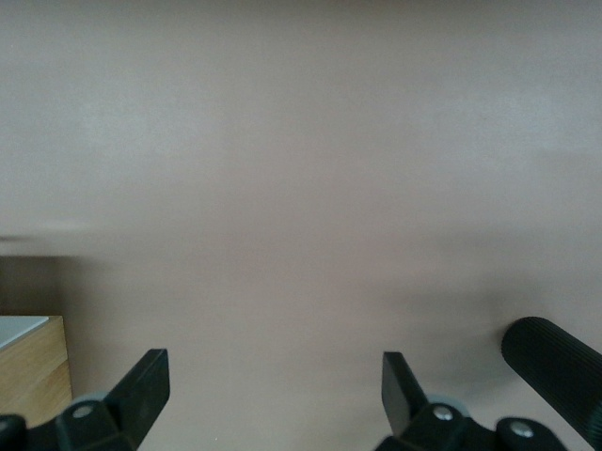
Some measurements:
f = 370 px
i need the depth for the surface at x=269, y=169 53.5 cm
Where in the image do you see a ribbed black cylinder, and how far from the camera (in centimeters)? x=554, y=371, 46.5 cm
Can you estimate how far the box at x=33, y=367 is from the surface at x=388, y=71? 65.5 cm
